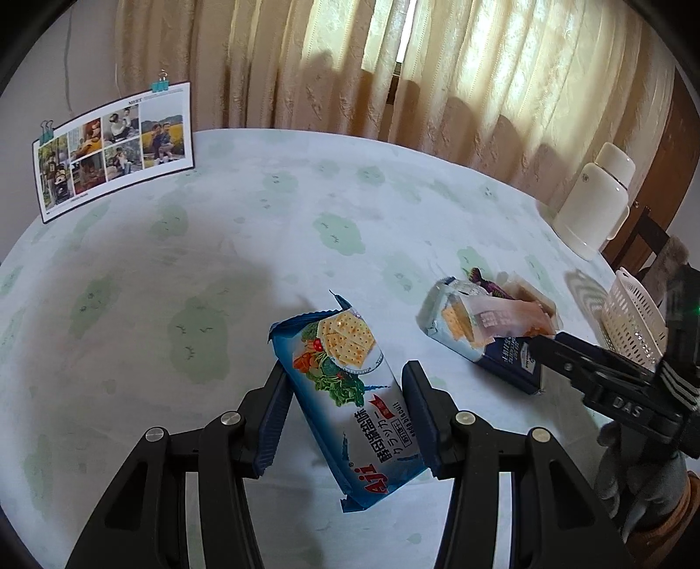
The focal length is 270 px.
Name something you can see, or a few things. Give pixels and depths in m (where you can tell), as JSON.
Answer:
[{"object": "pale cloth", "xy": [245, 227], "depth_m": 0.246}, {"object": "photo collage", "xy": [115, 149]}]

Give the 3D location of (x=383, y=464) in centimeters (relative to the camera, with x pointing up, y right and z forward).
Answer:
(-6.4, 1.4, 8.9)

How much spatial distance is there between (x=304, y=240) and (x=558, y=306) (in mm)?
312

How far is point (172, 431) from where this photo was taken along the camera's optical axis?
0.118m

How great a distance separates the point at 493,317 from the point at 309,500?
17.7cm

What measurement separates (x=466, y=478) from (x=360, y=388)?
0.060 meters

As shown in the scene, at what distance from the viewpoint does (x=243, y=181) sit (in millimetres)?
307

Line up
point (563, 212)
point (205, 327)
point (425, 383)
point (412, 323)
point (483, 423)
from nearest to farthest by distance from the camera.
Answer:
point (483, 423) → point (425, 383) → point (205, 327) → point (412, 323) → point (563, 212)

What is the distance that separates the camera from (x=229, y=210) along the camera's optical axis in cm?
26.1

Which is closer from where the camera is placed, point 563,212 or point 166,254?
point 166,254

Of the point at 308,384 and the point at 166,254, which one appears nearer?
the point at 308,384

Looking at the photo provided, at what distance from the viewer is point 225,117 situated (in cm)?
68.6

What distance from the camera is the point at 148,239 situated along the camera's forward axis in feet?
0.698

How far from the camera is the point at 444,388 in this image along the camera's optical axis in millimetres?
170

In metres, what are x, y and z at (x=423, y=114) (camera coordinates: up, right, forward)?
(0.558, 0.230, 0.662)

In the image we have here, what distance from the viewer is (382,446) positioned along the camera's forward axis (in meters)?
0.092

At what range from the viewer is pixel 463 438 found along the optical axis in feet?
0.219

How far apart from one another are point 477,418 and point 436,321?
12.0cm
